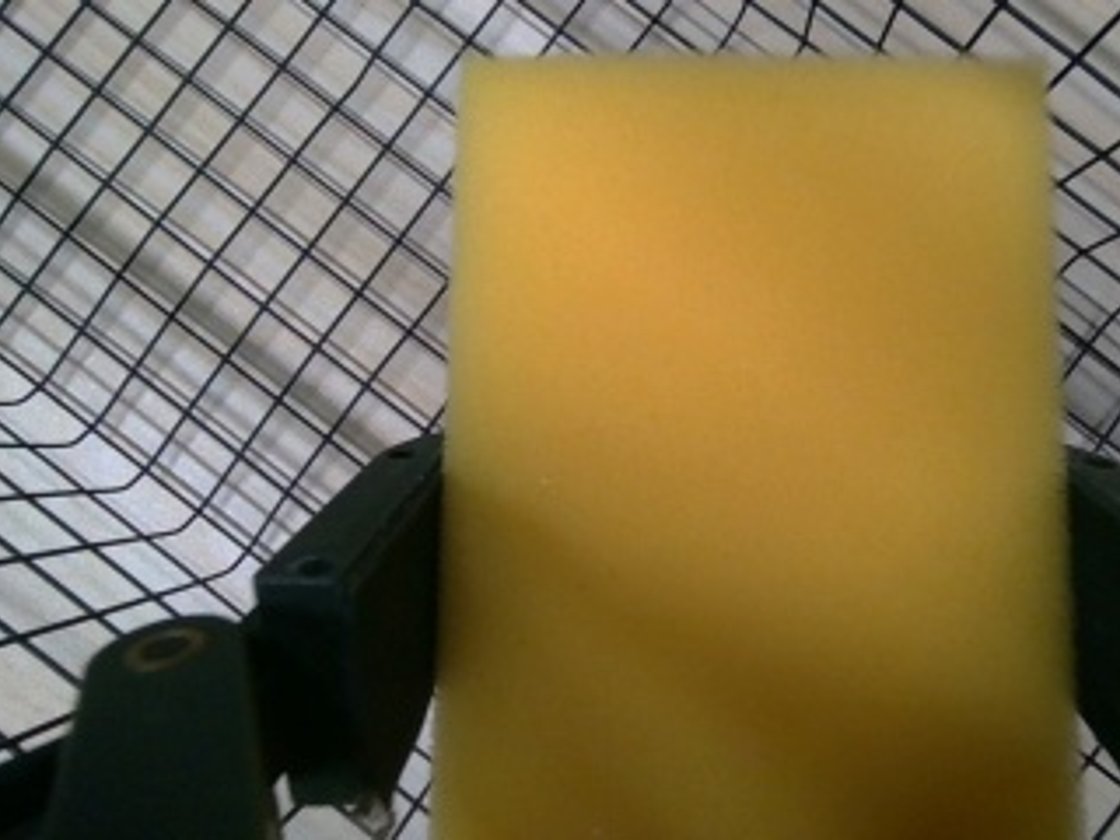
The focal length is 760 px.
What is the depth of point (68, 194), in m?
0.15
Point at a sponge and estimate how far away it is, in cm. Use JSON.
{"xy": [761, 456], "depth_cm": 7.8}
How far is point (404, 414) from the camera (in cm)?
14.5
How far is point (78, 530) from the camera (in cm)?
14.6
